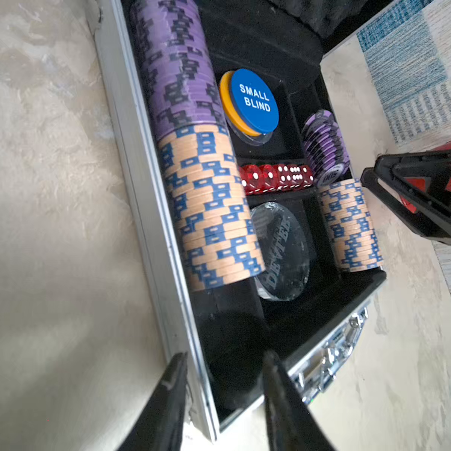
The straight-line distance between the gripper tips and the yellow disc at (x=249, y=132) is 13 centimeters.
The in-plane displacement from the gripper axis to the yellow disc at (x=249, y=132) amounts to 1 centimeter to the right and 6 centimeters up.
